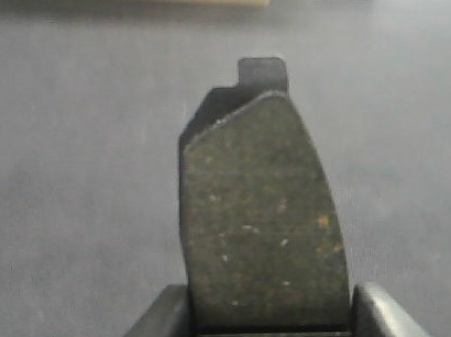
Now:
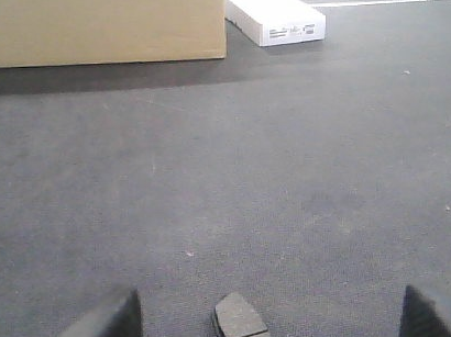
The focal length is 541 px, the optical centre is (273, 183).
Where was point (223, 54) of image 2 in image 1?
[267, 2]
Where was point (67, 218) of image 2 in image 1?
[90, 160]
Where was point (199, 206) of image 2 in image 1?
hidden
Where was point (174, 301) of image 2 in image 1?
hidden
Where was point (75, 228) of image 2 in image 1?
[97, 172]
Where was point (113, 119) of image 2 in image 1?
[147, 57]
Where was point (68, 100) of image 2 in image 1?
[101, 31]
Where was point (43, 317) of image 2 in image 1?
[55, 264]
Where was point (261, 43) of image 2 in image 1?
out of view
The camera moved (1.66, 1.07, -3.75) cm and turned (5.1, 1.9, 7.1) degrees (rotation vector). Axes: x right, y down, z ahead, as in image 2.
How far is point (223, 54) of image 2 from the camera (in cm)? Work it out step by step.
Same point in image 1: (267, 2)
Lens distortion: small
Without the rotation = (267, 2) rotated by (-5.1, -1.9, -7.1) degrees = (231, 57)
Parallax in x = 231 − 223 = 8 px, too small to triangulate
Depth ≈ 97.6 cm
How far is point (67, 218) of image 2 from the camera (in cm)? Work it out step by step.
Same point in image 1: (90, 160)
Lens distortion: small
Without the rotation = (90, 160) rotated by (-5.1, -1.9, -7.1) degrees = (71, 232)
Parallax in y = 232 − 218 = 14 px
Pixels from centre = 232 − 183 = 49 px
Depth = (focal length × move down − pixels from centre × move ahead) ÷ parallax = (541 × 1.07 − 49 × (-3.75)) ÷ 14 = (578.87 − (-183.75)) ÷ 14 = 762.62 ÷ 14 = 54.5 cm
